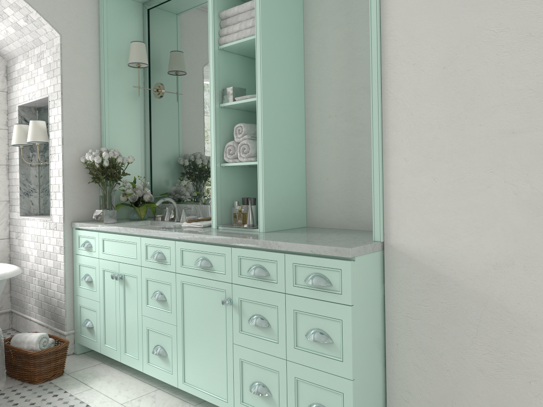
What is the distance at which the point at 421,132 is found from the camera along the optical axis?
2.28 meters

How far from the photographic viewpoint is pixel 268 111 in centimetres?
299

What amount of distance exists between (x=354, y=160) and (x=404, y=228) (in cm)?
78

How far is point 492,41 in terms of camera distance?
2063 millimetres

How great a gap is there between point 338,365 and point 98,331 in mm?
2309

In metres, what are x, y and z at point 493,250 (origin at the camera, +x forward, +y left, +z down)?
(2.07, -0.98, 0.29)

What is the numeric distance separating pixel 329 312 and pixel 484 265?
0.74m

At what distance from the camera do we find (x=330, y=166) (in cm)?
314

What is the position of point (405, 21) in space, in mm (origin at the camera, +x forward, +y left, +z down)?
(2330, -667, -803)

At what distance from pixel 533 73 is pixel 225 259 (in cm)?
183

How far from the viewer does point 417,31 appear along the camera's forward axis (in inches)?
90.2

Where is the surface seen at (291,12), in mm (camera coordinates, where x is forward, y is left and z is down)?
(3179, -135, -1156)

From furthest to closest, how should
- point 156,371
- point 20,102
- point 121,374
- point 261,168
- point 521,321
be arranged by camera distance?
point 20,102, point 121,374, point 156,371, point 261,168, point 521,321

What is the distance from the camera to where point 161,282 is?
3.20m

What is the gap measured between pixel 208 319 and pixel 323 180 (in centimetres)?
117

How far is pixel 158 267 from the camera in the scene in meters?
3.22

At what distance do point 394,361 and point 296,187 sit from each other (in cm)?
128

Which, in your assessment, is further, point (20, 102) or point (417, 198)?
point (20, 102)

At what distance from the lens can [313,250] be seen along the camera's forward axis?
7.68 feet

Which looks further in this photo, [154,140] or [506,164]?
[154,140]

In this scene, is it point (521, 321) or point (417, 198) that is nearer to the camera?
point (521, 321)

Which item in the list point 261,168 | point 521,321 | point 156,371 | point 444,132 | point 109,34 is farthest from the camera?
point 109,34

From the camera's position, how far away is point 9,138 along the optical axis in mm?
4781
